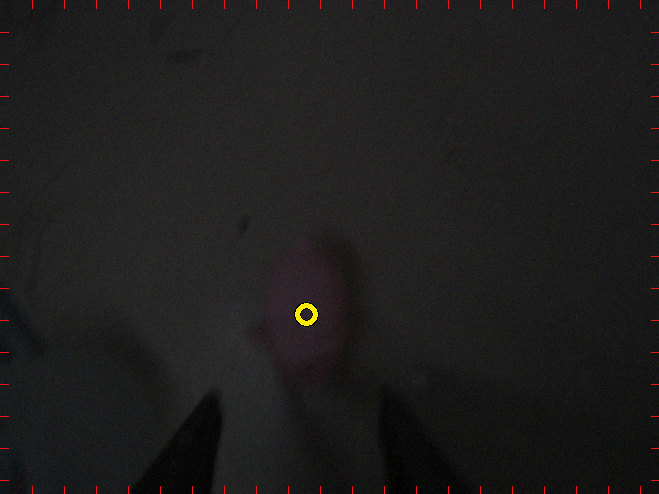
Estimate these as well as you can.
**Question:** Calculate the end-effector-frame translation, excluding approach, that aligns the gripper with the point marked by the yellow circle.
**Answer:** Right: 0.3 centimetres and up: 2.1 centimetres.

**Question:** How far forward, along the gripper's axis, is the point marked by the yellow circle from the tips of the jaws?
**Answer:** 1.9 centimetres.

